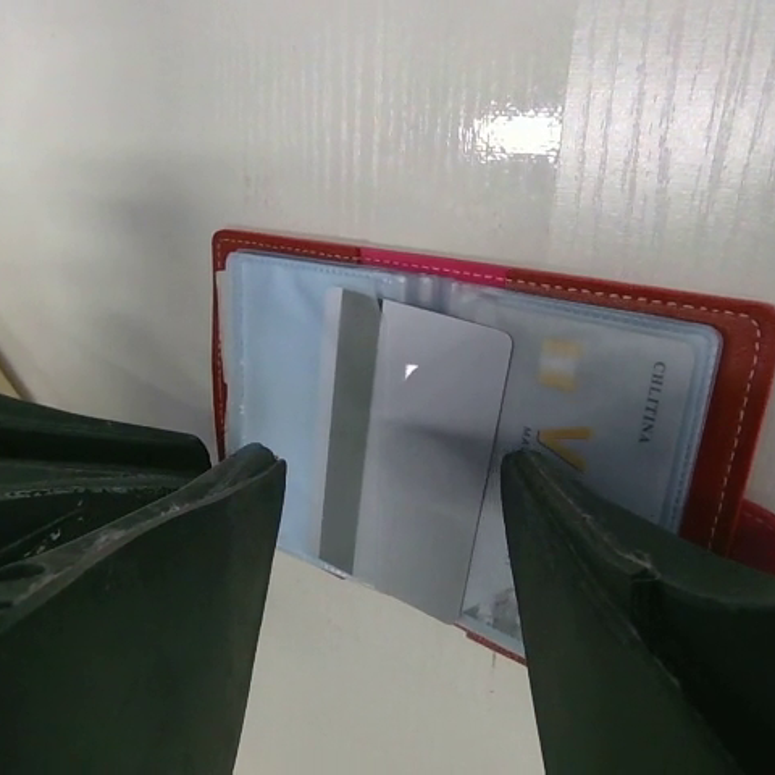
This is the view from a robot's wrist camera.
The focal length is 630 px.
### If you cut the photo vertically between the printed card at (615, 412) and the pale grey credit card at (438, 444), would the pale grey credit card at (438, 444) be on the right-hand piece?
no

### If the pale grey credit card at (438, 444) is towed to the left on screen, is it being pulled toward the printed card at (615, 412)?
no

